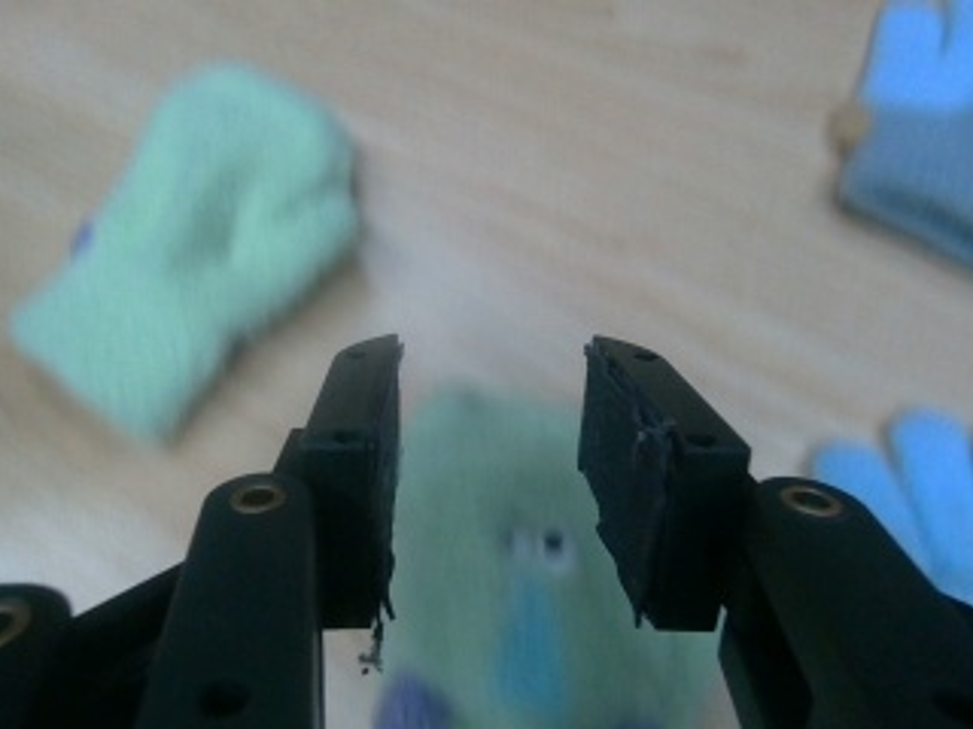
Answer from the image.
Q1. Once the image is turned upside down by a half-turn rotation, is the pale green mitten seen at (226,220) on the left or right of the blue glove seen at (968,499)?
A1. right

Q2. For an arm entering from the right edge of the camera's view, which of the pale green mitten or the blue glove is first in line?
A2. the blue glove

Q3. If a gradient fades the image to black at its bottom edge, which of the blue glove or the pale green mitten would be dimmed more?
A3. the blue glove

